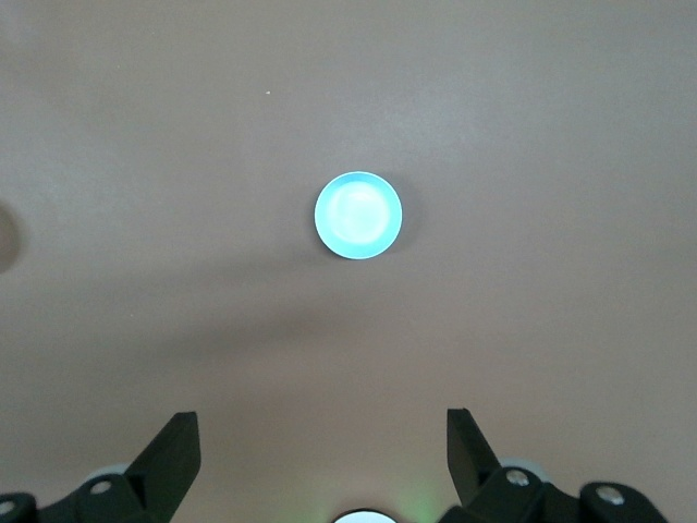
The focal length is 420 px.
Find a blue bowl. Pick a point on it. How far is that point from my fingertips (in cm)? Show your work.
Where the fingertips would meet: pixel (323, 416), depth ≈ 16.4 cm
Blue bowl: pixel (359, 217), depth ≈ 61.2 cm
Forward = object depth − fingertip depth = 61.2 − 16.4 = 44.8 cm
Right of the fingertips ≈ 2.3 cm
Down from the fingertips ≈ -12.6 cm
Distance = √(forward² + right² + down²) = √(44.8² + 2.3² + (-12.6)²) = 46.6 cm
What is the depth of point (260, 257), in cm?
63.5
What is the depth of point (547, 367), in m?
0.663
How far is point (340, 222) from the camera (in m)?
0.613
